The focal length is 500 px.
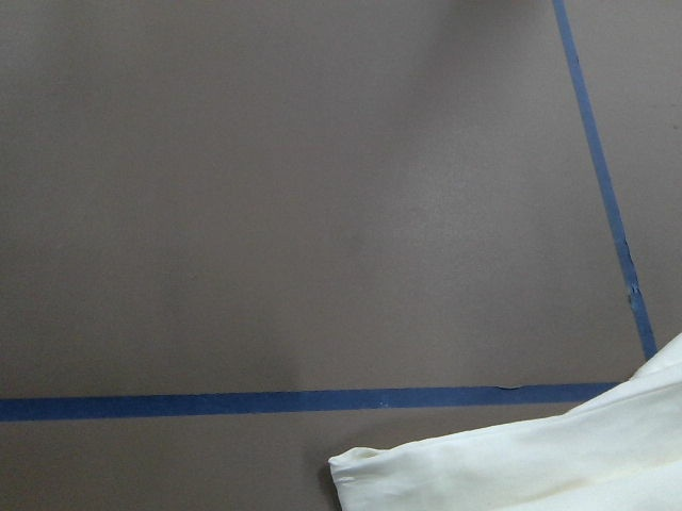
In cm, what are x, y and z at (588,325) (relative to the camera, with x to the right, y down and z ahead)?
(14.6, 3.9, 29.2)

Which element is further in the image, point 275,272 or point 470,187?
point 470,187

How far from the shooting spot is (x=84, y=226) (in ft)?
0.861

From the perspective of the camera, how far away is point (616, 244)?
318 millimetres

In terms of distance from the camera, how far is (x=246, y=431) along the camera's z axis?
0.240 meters

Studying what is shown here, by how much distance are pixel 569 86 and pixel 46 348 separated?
37.1 centimetres

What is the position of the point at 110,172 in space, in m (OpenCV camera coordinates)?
(-0.129, -0.048, 0.276)

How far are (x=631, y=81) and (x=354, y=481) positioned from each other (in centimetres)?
35.0

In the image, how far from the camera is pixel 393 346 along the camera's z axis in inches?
10.50

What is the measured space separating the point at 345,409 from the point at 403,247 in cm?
9.7

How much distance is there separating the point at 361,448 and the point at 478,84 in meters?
0.252

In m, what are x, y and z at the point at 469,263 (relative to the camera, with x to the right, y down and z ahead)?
(0.075, 0.003, 0.293)

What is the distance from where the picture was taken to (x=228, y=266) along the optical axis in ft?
0.880

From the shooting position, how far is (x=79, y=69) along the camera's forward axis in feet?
0.966

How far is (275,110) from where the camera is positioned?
30.8cm

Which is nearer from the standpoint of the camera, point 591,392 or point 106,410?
point 106,410

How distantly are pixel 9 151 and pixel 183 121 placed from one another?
0.094m

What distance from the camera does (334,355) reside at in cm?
26.0

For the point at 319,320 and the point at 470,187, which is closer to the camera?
the point at 319,320

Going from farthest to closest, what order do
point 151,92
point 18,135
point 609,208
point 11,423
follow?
point 609,208, point 151,92, point 18,135, point 11,423

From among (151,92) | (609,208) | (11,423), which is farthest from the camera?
(609,208)

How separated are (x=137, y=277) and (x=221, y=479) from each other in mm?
109

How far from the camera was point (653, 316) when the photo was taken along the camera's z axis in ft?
0.996
